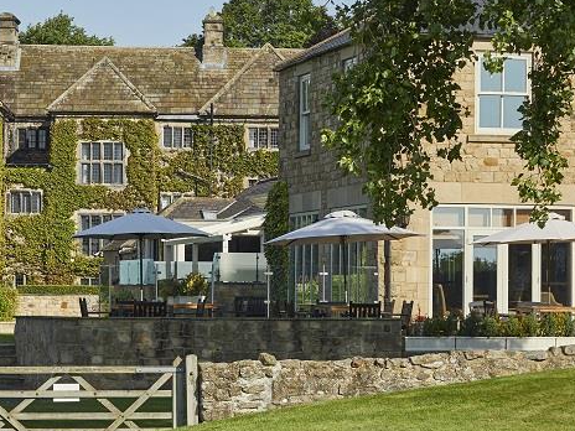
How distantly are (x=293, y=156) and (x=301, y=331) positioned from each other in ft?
33.6

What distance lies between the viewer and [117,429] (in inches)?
918

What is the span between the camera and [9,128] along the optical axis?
225 feet

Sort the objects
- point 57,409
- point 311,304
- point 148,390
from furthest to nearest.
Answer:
point 311,304, point 57,409, point 148,390

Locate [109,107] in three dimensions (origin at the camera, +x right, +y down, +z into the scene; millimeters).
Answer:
(-6994, -4265, 67103)

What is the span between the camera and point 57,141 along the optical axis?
66.8 m

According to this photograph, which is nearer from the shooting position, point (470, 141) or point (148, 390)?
point (148, 390)

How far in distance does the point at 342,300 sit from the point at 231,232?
8609 mm

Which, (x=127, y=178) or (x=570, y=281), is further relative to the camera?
(x=127, y=178)

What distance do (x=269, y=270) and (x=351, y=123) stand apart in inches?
686

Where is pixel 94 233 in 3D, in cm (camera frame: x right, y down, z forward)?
(-397, 37, 3510)

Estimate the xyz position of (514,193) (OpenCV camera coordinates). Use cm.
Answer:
(460, -44, 3468)

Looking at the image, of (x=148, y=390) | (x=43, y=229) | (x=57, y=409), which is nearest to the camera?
(x=148, y=390)

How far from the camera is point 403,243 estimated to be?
34.5 m

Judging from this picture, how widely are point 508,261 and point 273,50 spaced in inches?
1495

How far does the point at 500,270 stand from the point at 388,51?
12.8 meters

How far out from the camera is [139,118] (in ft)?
221

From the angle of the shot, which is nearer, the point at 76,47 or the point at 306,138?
the point at 306,138

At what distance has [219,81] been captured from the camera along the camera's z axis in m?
70.7

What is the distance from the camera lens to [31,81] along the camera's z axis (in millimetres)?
71266

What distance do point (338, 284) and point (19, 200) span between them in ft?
107

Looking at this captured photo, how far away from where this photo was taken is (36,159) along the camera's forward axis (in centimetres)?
6816

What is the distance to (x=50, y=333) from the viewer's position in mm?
32743
